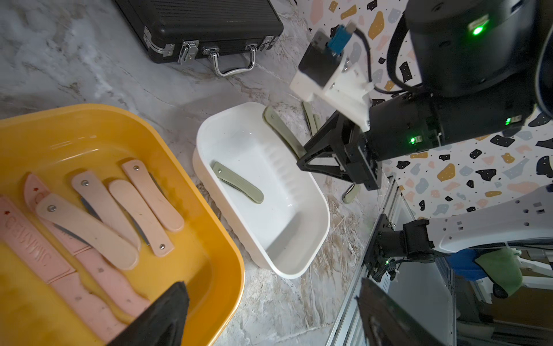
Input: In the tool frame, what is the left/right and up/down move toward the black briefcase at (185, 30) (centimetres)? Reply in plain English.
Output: 12.3 centimeters to the left and 14.0 centimeters up to line up with the black briefcase.
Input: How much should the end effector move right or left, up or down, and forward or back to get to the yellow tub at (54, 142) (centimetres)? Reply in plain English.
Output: The move is 21.0 centimeters to the left, 3.4 centimeters up and 12.0 centimeters forward.
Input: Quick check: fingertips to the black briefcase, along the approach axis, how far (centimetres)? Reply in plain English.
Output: 26.8 centimeters more.
